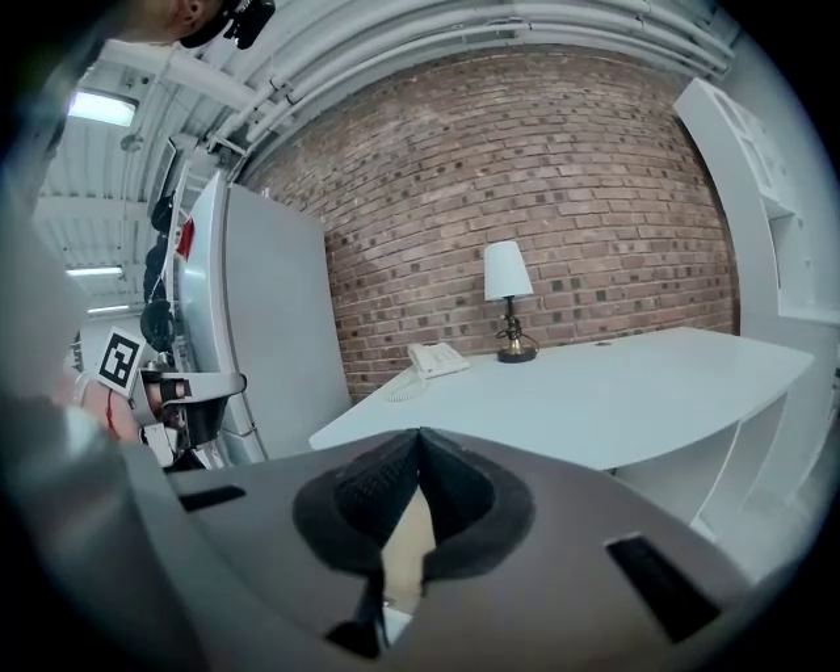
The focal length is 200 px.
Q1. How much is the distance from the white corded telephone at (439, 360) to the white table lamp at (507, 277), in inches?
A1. 13.0

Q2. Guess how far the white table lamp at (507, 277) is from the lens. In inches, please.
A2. 21.8

